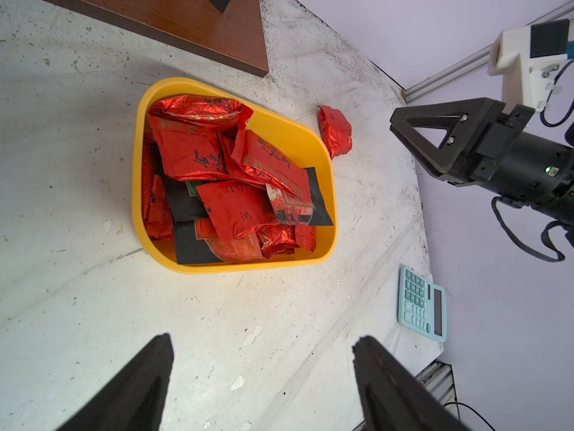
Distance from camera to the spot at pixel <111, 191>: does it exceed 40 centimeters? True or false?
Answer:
False.
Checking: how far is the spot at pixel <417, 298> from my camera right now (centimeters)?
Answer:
57.5 centimeters.
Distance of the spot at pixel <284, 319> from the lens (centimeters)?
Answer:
32.9 centimeters.
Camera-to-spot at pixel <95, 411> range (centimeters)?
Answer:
5.7 centimeters.
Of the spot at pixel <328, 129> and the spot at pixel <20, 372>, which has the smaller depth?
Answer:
The spot at pixel <20, 372>.
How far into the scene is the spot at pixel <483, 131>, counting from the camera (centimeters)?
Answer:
23.8 centimeters.
